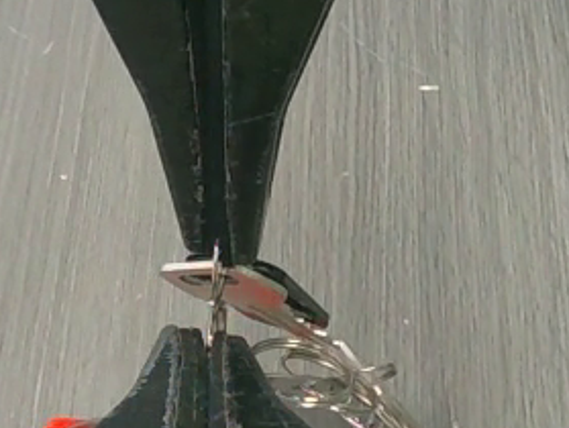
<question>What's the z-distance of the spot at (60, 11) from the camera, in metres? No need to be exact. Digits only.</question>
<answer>0.48</answer>
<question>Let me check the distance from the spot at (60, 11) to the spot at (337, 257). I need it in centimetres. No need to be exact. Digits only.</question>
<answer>25</answer>
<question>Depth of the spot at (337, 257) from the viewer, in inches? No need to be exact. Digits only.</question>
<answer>14</answer>
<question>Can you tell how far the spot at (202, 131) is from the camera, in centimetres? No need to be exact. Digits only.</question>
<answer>12</answer>
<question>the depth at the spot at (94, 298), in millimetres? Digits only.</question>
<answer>379</answer>
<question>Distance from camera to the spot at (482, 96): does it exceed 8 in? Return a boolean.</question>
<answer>true</answer>
